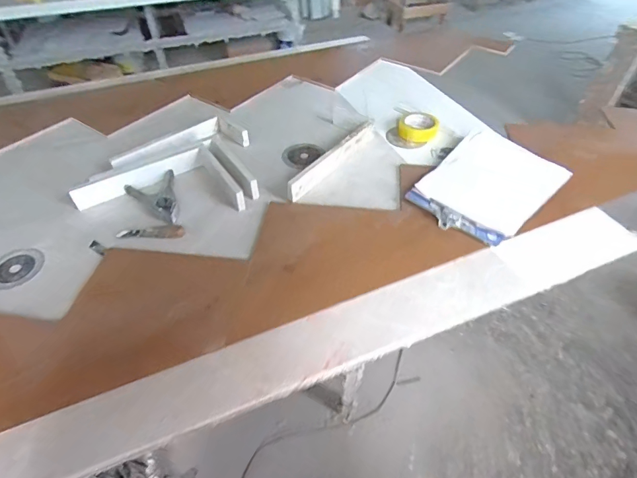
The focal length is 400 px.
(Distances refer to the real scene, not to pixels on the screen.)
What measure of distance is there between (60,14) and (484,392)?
9.500 feet

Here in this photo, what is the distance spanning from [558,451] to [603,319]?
23.26 inches

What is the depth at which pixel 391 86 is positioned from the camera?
4.137 ft

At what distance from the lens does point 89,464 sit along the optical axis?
516 mm

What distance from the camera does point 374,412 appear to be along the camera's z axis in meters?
1.383

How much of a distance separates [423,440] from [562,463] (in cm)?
45.3

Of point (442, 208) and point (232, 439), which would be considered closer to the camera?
point (442, 208)

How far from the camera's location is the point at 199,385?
58.2 cm

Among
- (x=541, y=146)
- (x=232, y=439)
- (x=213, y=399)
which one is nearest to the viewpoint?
(x=213, y=399)

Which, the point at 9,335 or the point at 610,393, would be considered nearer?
the point at 9,335

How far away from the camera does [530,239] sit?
2.519 feet

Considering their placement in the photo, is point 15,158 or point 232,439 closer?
point 15,158

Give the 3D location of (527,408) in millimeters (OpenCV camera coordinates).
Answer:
(747, 605, 1412)

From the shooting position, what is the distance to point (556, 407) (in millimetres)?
1410

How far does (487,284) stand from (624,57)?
210.0 cm

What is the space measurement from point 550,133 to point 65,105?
4.303 ft

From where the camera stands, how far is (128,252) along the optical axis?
71.0 cm

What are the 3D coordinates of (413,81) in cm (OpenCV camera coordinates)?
(31.1, -51.7, 129.8)

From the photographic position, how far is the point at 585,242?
77.4 centimetres

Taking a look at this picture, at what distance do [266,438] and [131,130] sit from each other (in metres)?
1.059

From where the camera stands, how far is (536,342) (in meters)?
1.618

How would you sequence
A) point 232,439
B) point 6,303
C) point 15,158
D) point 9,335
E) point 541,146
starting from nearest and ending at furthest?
1. point 9,335
2. point 6,303
3. point 15,158
4. point 541,146
5. point 232,439

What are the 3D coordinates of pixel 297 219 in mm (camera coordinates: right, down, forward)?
(-39, -36, 737)
